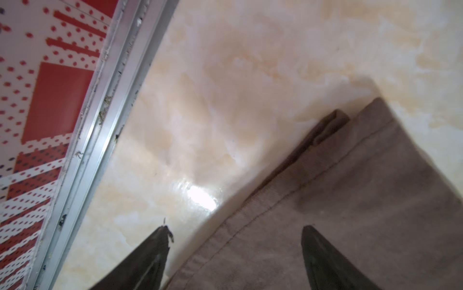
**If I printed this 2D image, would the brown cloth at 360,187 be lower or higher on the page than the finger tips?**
higher

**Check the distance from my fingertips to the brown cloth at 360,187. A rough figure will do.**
about 9 centimetres

